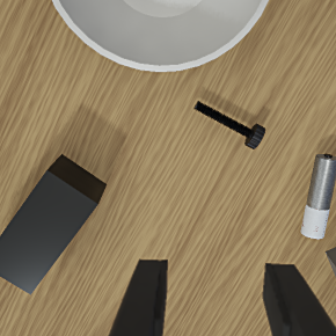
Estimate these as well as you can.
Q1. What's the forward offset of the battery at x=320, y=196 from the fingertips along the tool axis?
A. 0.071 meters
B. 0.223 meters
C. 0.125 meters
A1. C

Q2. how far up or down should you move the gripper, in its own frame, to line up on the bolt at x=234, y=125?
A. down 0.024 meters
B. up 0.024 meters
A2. B

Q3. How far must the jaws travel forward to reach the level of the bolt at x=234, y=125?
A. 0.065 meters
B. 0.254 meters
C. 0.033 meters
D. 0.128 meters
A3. D

